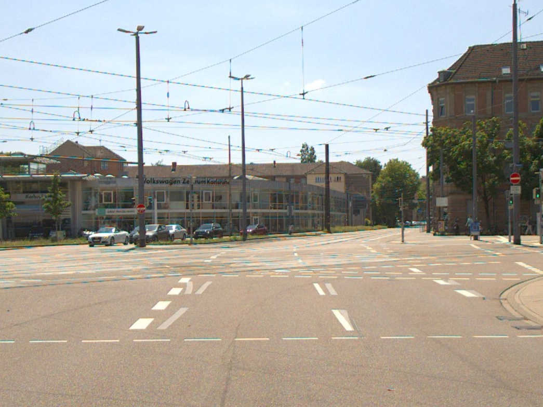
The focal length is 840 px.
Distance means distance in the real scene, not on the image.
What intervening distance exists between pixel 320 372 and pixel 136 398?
232 centimetres

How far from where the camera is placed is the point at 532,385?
831 cm

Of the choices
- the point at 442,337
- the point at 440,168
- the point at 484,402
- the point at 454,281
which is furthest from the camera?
the point at 440,168

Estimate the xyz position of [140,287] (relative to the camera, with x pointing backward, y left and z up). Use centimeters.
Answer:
(-2000, 314, -192)

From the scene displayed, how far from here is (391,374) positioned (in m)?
8.75

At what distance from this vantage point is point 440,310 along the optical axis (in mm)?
15710

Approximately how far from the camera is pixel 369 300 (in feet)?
56.4

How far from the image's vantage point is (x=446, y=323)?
13.7 metres

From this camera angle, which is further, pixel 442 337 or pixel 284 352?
pixel 442 337

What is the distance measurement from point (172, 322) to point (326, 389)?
237 inches

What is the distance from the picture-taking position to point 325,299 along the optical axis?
17.4 meters

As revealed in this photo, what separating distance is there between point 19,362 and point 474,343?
19.3ft

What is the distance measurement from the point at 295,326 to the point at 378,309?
10.2 ft

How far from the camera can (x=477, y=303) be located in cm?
1692

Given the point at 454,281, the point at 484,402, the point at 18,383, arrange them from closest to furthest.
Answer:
the point at 484,402
the point at 18,383
the point at 454,281

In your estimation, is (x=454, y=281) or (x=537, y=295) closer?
(x=537, y=295)

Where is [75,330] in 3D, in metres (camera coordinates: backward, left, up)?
(-12.45, 2.93, -1.81)

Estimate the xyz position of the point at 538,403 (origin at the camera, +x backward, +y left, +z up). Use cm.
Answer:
(-744, -236, -169)

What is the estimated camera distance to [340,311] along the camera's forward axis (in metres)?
15.4

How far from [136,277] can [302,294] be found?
6334 mm

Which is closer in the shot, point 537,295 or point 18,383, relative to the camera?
point 18,383

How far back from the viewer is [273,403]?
7.29 metres

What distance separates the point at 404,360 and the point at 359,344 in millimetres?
1379
